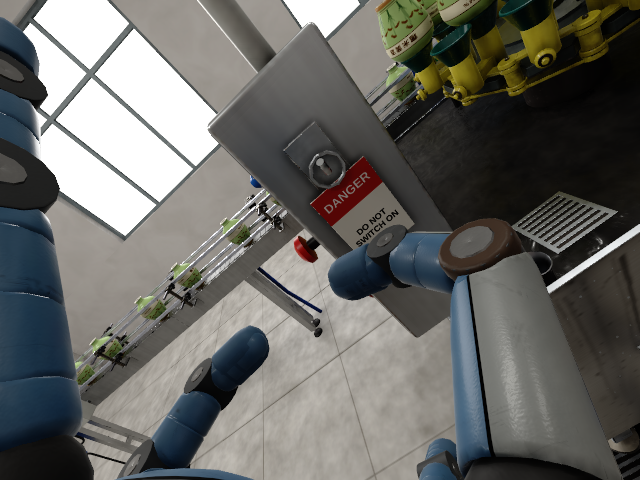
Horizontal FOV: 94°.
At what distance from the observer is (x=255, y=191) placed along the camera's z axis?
3.701m

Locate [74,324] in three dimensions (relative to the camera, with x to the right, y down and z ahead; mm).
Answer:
(-3356, 1155, 4090)

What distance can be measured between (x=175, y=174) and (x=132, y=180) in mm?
489

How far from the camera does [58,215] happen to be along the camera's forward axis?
3.430 m

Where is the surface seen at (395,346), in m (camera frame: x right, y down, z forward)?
(0.376, 0.531, 1.491)

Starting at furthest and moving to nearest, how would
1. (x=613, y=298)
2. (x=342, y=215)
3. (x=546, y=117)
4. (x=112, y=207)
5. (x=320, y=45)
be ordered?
(x=112, y=207), (x=546, y=117), (x=613, y=298), (x=342, y=215), (x=320, y=45)

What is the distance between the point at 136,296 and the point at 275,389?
10.280 ft

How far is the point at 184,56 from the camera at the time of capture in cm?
297.1

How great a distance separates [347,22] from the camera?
3.106 meters

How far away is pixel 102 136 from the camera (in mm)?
3263

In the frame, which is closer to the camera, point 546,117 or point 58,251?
point 546,117

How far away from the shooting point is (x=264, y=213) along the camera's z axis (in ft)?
4.633

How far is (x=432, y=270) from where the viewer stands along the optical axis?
0.098 m

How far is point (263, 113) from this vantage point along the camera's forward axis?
26.8 cm

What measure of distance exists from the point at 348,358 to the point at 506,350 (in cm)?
170.2

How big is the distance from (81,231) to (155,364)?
1.802 meters

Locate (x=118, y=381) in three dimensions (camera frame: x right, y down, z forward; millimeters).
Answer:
(-1216, 854, 1805)

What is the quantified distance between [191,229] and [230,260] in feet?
8.047

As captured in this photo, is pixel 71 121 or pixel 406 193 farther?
pixel 71 121

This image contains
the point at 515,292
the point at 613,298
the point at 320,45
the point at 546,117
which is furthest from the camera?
the point at 546,117

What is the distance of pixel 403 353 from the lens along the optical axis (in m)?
1.436

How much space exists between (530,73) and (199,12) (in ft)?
10.678

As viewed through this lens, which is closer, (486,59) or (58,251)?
(486,59)
